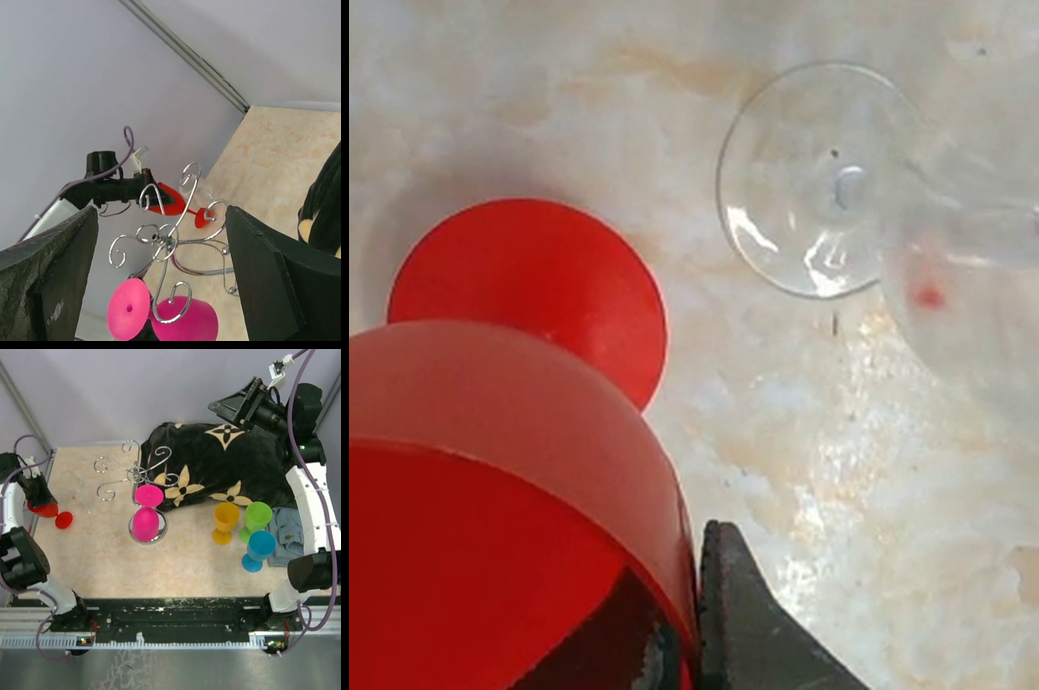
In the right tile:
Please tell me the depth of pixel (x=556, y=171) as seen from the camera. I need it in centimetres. ~26.8 centimetres
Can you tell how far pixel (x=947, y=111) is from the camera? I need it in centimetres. ~29.1 centimetres
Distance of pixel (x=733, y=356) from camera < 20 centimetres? no
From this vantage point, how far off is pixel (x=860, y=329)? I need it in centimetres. ~30.2 centimetres
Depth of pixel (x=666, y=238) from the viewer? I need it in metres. ~0.280 metres
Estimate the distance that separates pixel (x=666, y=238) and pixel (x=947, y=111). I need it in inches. ~3.7 inches
